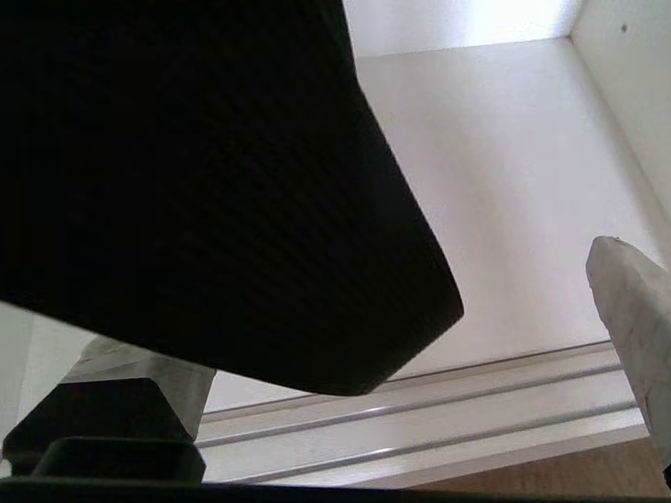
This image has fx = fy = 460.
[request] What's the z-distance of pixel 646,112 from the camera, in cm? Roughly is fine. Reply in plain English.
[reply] Along the camera's viewing axis, pixel 646,112 is 61 cm out.
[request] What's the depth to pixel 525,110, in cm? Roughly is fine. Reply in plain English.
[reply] Seen from the camera, pixel 525,110 lies at a depth of 71 cm.
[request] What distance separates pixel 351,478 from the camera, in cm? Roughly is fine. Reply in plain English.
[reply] In camera coordinates, pixel 351,478 has a depth of 47 cm.
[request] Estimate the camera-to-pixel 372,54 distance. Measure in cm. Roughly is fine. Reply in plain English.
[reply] The distance from the camera to pixel 372,54 is 77 cm.
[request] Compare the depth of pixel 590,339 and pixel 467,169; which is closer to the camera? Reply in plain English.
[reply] Of pixel 590,339 and pixel 467,169, the one in front from the camera's view is pixel 590,339.
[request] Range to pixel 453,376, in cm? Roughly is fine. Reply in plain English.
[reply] The depth of pixel 453,376 is 51 cm.
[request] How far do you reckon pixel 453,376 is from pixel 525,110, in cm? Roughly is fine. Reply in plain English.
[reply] The Euclidean distance from pixel 453,376 to pixel 525,110 measures 45 cm.
